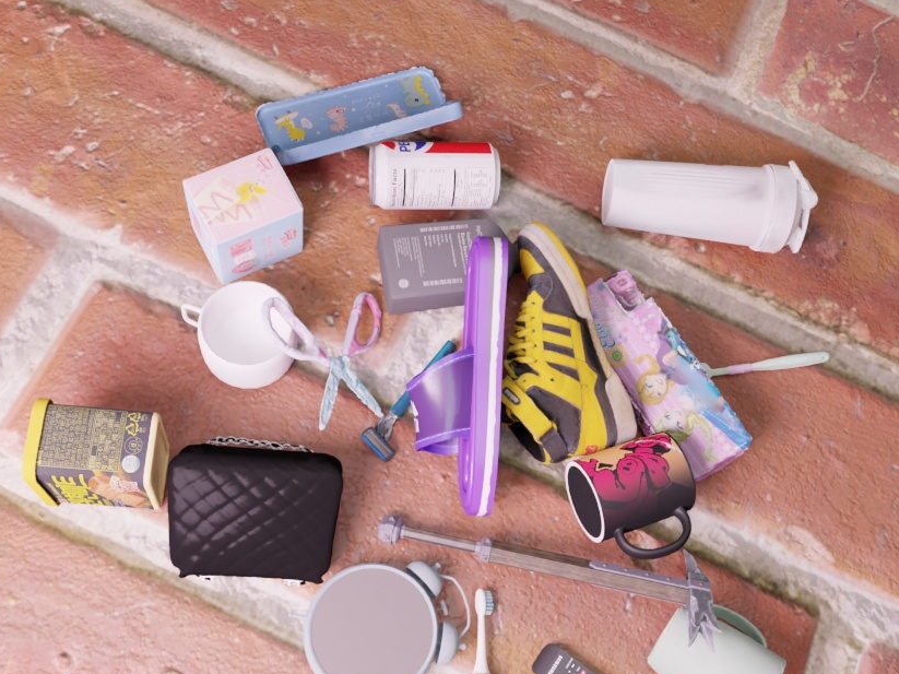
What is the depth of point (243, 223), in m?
0.963
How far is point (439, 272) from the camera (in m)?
1.022
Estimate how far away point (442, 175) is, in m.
1.025
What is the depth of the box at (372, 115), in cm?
108.6
